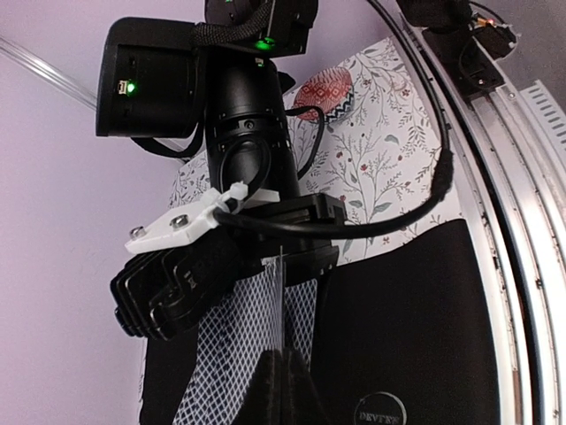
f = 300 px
### How far is the spot at pixel [392, 308] from the spot at pixel [494, 329] in cm?
11.8 centimeters

### Is the spot at pixel [239, 380] at a shallower depth than the spot at pixel [70, 25]? Return a boolean.
True

### Distance of the spot at pixel [72, 64] from the lens in cm?
60.9 centimeters

### Please tell me the depth of the spot at pixel [504, 260] as seen from the camera. (Unit: cm)
26.2 centimeters

### Find the distance between the spot at pixel [103, 284] and the camera. (Unit: cm)
61.5 centimeters

### Camera-to-spot at pixel [392, 308] range in cm?
30.9 centimeters

### What depth would a depth sensor at the camera report for the spot at pixel [494, 329] in cm?
22.5 centimeters

